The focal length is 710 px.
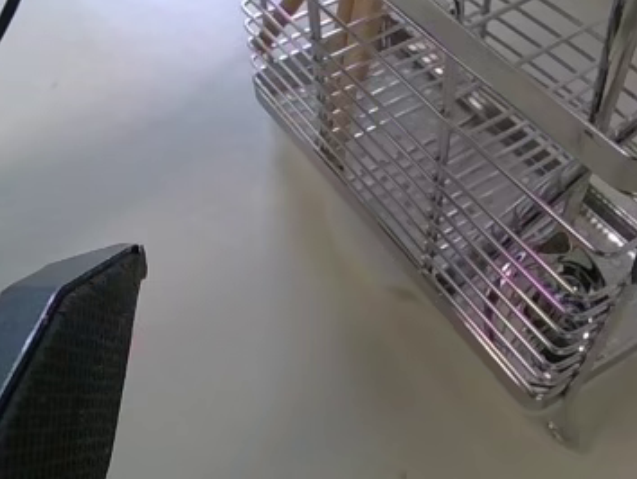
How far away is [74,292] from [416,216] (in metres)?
0.230

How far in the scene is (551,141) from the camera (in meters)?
0.165

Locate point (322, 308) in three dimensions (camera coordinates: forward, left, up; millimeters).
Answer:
(295, -2, -28)

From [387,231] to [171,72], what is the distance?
16.3cm

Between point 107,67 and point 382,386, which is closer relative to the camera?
point 382,386

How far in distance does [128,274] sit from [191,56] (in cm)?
32.1

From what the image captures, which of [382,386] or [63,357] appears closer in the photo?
[63,357]

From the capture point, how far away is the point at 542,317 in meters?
0.240

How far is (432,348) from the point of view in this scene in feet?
0.924

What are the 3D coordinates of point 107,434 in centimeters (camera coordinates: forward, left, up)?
(8.3, 2.5, -2.3)

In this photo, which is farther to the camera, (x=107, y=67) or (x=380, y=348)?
(x=107, y=67)

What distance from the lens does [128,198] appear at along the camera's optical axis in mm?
334

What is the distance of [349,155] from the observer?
319 mm

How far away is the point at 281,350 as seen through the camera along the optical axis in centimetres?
28.4

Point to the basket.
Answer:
[438,148]

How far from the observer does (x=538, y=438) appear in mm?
257

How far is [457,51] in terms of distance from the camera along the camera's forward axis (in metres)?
0.178

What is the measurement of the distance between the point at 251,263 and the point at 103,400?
227 mm
